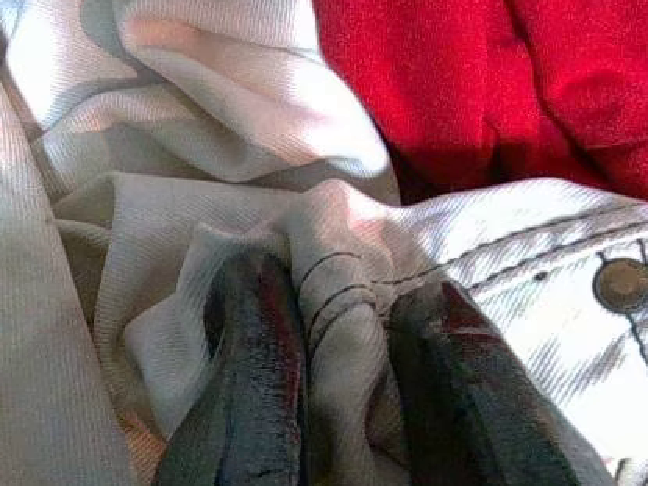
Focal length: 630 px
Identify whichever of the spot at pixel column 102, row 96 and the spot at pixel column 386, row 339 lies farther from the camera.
the spot at pixel column 102, row 96
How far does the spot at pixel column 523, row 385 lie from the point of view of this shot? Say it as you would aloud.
seven centimetres
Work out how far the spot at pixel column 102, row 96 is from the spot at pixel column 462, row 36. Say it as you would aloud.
seven centimetres
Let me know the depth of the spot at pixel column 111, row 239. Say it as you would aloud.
eleven centimetres
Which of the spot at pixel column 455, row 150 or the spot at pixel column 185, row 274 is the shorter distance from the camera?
the spot at pixel column 185, row 274
